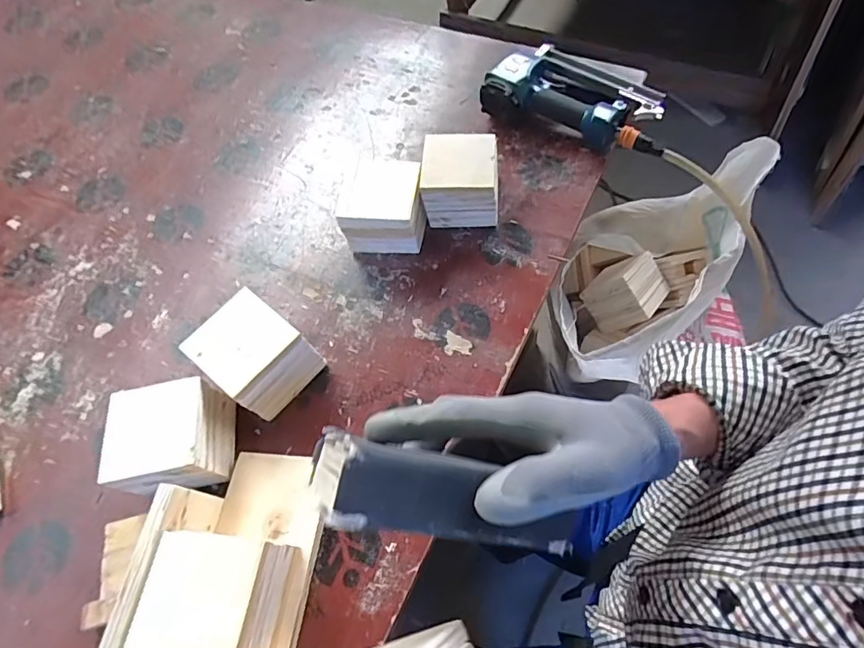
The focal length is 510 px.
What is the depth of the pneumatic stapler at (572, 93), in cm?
74.4
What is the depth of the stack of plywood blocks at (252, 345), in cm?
56.6
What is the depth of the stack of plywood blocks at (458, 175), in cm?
67.1
